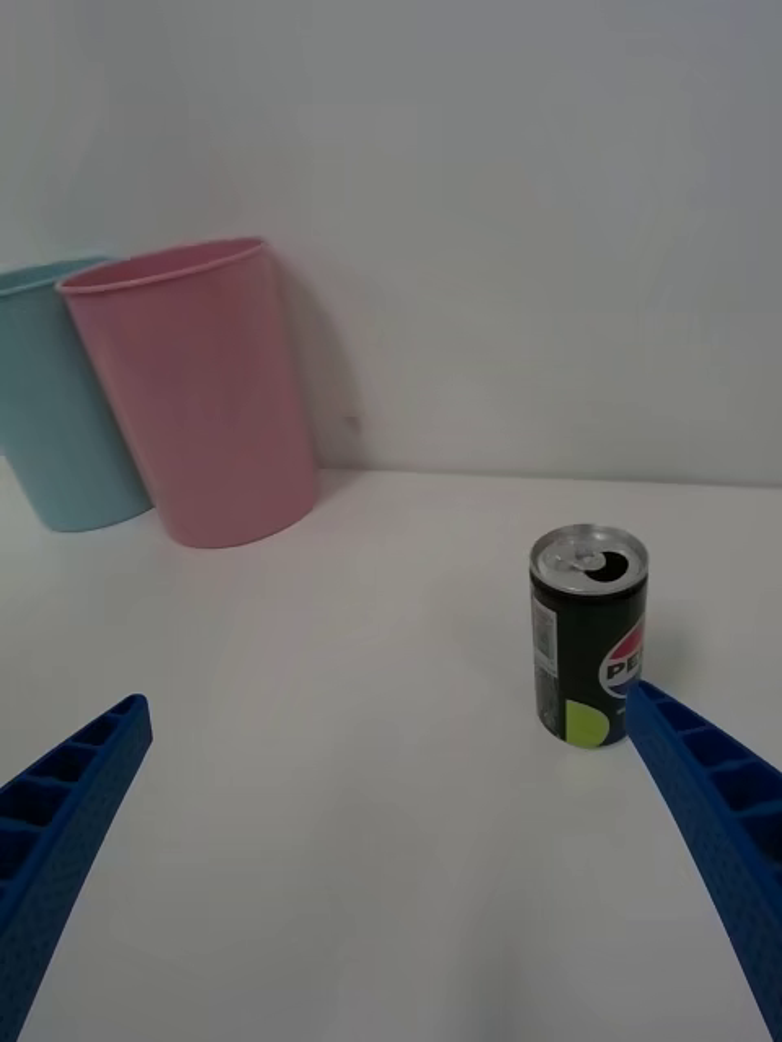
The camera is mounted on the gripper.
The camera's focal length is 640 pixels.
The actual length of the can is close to 11.3 cm.
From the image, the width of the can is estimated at 4.9 cm.
